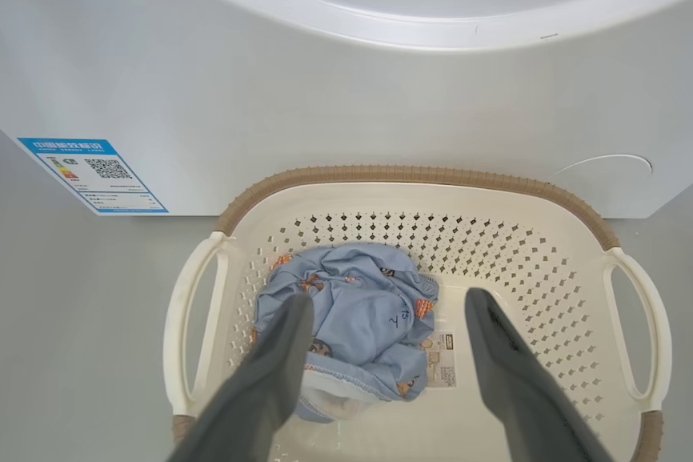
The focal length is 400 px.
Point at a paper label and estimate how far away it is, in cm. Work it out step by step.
Position in the image: (438, 344)
Edges: (436, 331), (440, 387)
Span in the image = sqrt((440 - 436)^2 + (387 - 331)^2) = 56 px
Actual span ≈ 4.8 cm
Distance = focal length * actual span / span in the image = 400 * 4.8 / 56 = 34.3 cm
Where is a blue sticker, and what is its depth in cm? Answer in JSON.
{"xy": [83, 162], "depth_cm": 28.6}
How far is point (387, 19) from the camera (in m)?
0.215
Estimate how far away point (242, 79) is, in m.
0.228
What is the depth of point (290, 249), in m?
0.327
